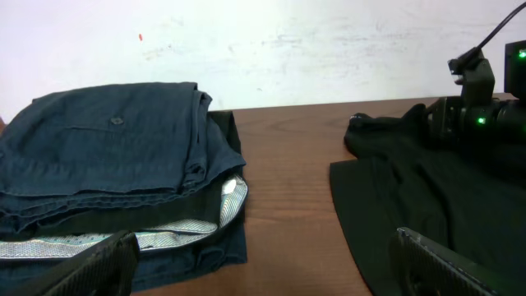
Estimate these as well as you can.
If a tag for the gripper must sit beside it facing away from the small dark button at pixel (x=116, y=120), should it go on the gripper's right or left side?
Right.
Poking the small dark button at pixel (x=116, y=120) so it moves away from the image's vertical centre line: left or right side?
Right.
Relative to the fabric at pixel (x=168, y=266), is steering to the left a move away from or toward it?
Toward.
